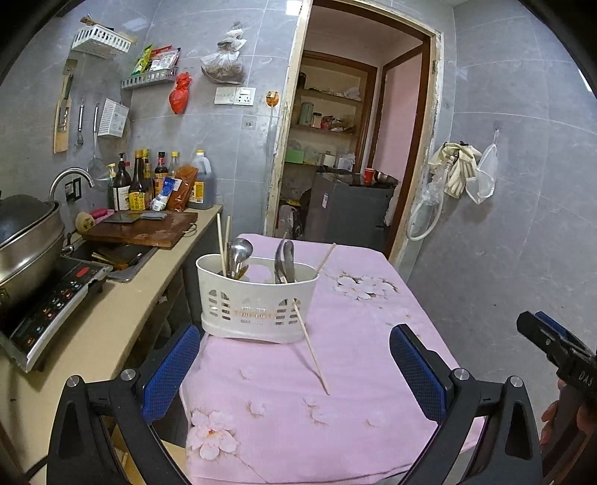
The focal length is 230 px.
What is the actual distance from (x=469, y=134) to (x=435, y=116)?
207mm

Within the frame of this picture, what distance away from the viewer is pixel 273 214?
3.457 ft

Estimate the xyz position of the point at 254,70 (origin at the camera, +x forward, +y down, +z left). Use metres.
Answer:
(0.711, -0.798, 0.171)

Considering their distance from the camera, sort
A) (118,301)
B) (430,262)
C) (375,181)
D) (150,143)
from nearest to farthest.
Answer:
1. (118,301)
2. (150,143)
3. (430,262)
4. (375,181)

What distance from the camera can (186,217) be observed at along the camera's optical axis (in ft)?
2.369

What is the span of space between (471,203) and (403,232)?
437 mm

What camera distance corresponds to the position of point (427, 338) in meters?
0.415

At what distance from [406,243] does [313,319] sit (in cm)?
92.7

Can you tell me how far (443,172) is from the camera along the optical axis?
0.826 meters

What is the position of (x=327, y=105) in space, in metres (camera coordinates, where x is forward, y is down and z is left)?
(1.911, -1.548, -0.329)

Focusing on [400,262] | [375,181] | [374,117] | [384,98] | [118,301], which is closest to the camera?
[118,301]

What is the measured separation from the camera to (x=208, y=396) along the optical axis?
9.88 inches

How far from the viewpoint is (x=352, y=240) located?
5.016 feet

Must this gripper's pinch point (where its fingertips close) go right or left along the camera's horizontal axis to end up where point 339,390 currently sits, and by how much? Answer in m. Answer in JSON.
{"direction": "right", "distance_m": 0.066}

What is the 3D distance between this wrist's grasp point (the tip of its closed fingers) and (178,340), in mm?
66

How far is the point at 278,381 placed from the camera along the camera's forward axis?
0.299m

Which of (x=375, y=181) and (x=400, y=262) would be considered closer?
(x=400, y=262)

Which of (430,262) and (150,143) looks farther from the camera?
(430,262)

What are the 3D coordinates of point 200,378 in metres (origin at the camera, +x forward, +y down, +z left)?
(0.276, 0.168, 0.134)

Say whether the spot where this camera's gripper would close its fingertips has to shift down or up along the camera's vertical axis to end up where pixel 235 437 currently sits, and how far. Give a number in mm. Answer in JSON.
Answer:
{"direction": "down", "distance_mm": 175}

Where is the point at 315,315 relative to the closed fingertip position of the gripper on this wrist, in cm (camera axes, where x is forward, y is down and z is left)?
(32.1, 7.7, -4.2)

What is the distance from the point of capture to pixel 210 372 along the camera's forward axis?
29.2 cm

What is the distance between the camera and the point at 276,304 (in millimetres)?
333

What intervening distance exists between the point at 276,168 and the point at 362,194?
67.9cm

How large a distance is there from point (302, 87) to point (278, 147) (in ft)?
4.745

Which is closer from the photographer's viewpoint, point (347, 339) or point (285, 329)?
point (285, 329)

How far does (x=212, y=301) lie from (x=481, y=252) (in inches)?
37.99
